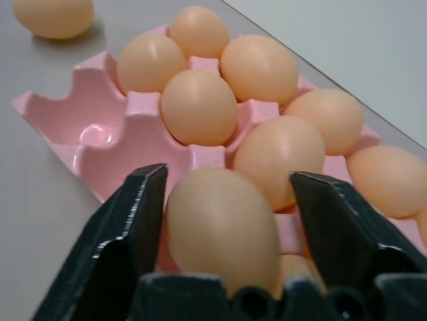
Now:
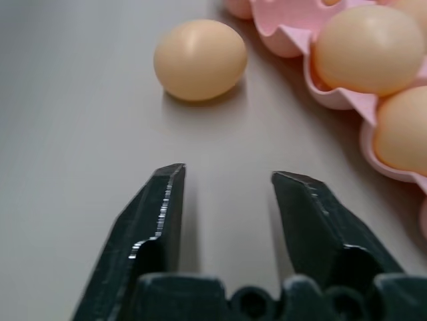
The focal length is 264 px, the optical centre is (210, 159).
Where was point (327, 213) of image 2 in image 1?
on the gripper
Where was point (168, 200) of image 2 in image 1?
on the gripper
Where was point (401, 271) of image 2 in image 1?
on the gripper
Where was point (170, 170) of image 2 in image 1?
on the gripper
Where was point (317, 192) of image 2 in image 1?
on the gripper
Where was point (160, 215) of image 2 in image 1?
on the gripper
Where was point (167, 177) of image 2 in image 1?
on the gripper
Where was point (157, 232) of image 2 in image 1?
on the gripper
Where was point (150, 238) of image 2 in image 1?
on the gripper
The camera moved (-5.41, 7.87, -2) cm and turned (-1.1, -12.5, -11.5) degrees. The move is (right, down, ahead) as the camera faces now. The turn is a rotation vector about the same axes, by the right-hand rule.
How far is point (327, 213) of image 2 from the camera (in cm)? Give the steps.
Same point in image 1: it moves with the camera, so can't triangulate
Estimated depth: about 6.7 cm
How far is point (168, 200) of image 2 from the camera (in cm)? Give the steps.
Same point in image 1: it moves with the camera, so can't triangulate
Estimated depth: about 7.0 cm
